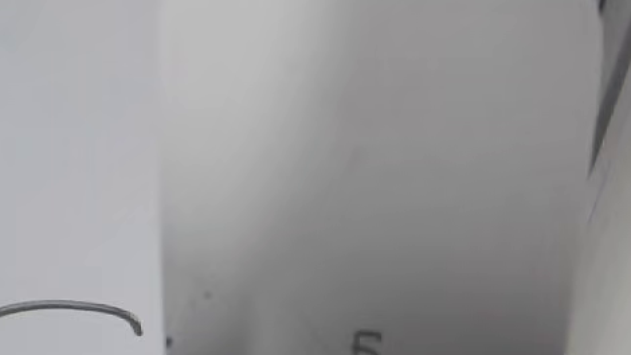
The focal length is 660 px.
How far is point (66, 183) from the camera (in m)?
0.21
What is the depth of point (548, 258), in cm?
10.1
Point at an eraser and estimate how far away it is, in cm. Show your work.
Location: (373, 234)
Endpoints: (164, 287), (571, 287)
Size in pixels = 571 − 164 = 407 px
Actual size ≈ 6.3 cm
Depth = focal length × actual size / size in pixels = 660 × 6.3 / 407 = 10.2 cm
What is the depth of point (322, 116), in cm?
9.7
